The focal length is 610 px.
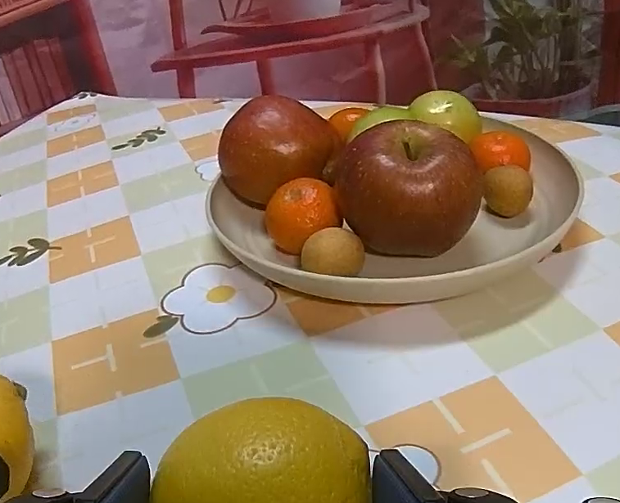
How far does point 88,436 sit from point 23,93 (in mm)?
747

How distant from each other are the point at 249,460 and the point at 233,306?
0.159m

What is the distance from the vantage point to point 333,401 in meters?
0.223

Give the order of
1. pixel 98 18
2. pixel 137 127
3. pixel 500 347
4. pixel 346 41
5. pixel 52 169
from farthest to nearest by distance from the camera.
pixel 346 41 → pixel 98 18 → pixel 137 127 → pixel 52 169 → pixel 500 347

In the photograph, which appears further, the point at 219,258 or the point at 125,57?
the point at 125,57

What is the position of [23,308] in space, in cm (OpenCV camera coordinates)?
(-15.4, 2.8, 30.3)

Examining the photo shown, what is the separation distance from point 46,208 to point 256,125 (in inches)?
7.42

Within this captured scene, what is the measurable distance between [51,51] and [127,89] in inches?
5.17

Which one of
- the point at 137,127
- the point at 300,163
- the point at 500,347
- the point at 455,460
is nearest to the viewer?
the point at 455,460

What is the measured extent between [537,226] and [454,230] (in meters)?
0.062

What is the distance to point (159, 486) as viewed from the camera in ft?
0.425

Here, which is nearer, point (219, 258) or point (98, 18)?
point (219, 258)

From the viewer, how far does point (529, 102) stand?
3.669ft

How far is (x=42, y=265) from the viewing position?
13.44 inches

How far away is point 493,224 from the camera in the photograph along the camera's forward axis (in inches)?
11.97

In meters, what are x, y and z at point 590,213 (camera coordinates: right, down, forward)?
(0.154, -0.024, 0.311)

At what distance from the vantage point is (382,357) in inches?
9.43

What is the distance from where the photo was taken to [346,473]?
0.130 metres

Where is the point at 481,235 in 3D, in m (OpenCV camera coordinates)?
(0.085, -0.009, 0.297)

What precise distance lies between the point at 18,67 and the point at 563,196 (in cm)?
77.9

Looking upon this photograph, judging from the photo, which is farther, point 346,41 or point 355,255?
point 346,41

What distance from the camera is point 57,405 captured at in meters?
0.238

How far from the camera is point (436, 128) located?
267mm
